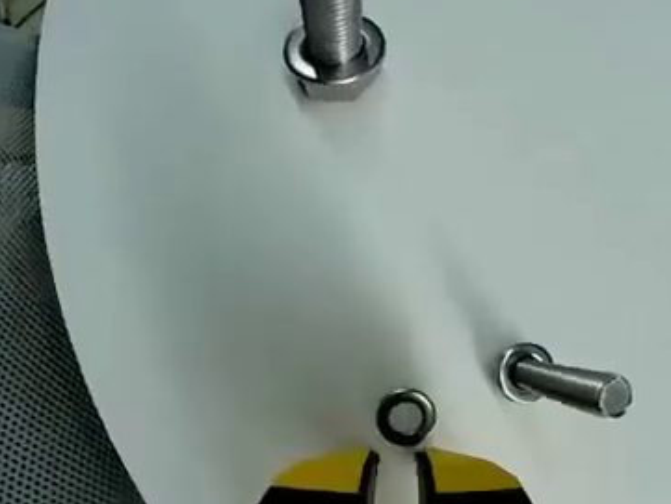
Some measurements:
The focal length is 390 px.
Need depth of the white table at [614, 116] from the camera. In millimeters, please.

About 132 mm

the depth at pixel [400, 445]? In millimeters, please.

About 115 mm

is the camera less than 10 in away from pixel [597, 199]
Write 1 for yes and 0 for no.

1

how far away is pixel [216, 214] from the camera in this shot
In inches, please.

About 5.4 in

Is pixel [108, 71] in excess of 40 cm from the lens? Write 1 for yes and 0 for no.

0

